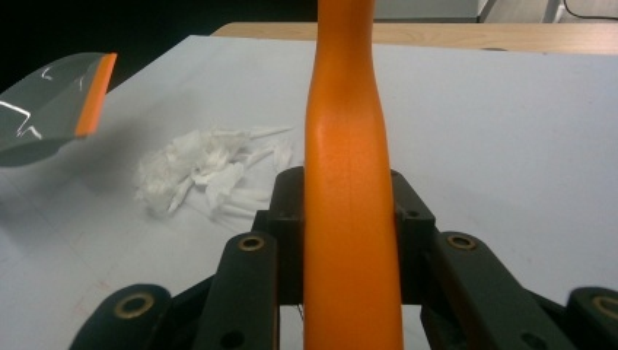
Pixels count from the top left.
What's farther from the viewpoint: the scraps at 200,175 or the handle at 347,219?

The scraps.

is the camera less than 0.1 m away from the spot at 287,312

No.

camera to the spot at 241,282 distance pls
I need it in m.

~0.059 m.

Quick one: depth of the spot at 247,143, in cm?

~33.4 cm.

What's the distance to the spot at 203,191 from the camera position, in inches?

~12.0 in.

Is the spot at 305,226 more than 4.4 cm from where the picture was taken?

Yes.

